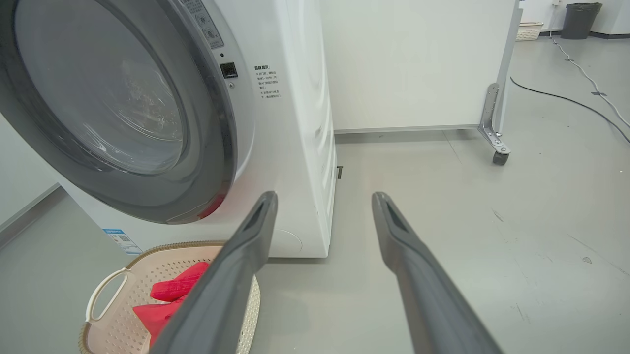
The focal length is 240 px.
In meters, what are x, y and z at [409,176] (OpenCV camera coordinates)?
(0.325, -0.001, 0.824)

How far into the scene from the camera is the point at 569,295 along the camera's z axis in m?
0.446

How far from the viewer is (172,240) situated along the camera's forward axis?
1.958 ft

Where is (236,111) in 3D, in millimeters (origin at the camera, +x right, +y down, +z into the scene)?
(-125, -105, 389)

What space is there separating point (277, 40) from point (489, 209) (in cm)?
68.9

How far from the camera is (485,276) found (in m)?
0.510

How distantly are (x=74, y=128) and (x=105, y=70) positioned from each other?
0.486ft

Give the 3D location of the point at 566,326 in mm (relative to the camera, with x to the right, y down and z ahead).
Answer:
(456, 271, 406)

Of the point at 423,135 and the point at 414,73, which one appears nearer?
the point at 414,73

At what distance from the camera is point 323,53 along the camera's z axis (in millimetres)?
635

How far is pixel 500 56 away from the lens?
31.15 inches

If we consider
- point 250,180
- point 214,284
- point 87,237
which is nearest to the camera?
point 214,284

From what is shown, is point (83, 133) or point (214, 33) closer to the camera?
point (214, 33)

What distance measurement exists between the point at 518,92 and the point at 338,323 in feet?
4.986

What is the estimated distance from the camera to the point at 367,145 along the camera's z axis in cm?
102.2

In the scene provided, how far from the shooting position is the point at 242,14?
0.292m

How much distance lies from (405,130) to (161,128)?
85.5cm

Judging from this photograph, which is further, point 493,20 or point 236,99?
point 493,20

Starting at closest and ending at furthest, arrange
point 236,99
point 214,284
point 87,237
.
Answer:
point 214,284 → point 236,99 → point 87,237

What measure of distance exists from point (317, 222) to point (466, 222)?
418 mm

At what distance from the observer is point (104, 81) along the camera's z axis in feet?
1.304

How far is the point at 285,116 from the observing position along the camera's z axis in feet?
1.197

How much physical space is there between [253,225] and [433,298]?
6.0cm
